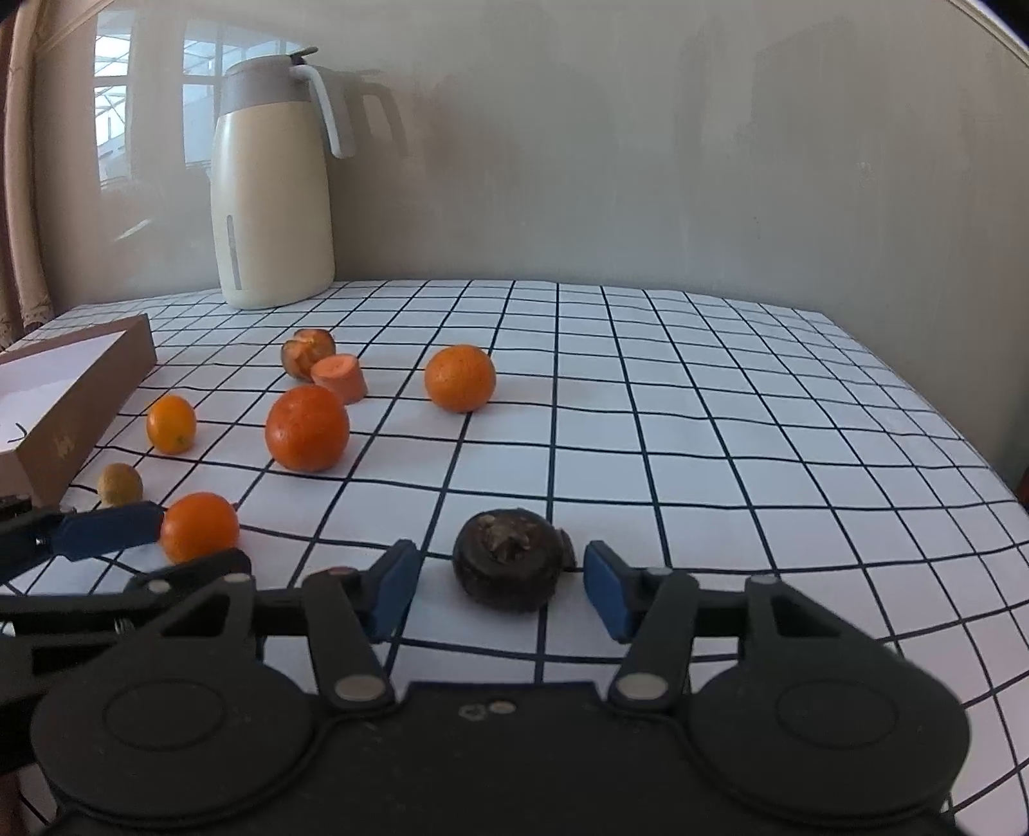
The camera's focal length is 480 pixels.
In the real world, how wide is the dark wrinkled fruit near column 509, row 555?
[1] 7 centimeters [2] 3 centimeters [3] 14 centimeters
2

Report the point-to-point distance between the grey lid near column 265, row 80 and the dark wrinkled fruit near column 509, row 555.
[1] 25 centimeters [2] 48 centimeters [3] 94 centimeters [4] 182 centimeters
2

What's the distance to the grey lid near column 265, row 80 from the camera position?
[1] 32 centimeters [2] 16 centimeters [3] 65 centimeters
1

